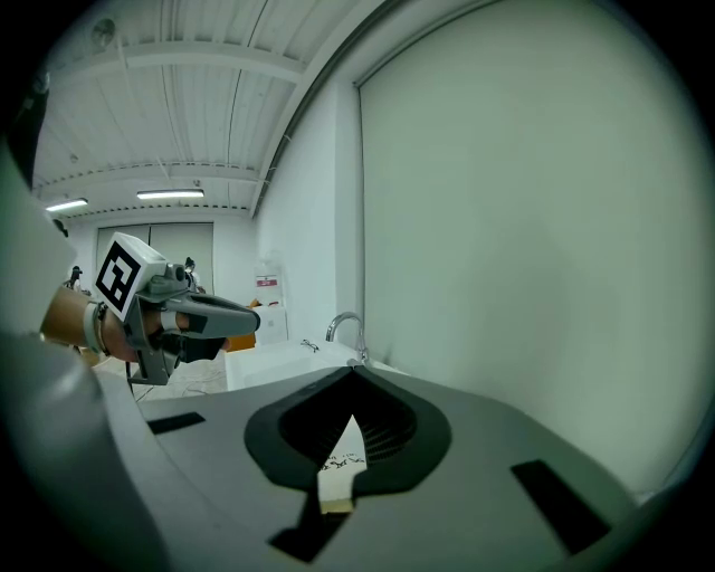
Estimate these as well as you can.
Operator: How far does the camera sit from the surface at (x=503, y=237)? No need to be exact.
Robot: 0.39 metres.
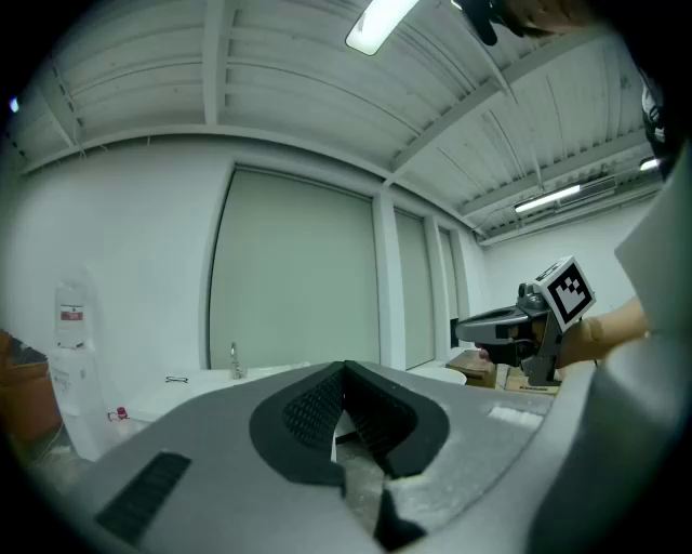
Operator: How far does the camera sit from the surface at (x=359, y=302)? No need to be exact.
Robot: 1.63 metres.
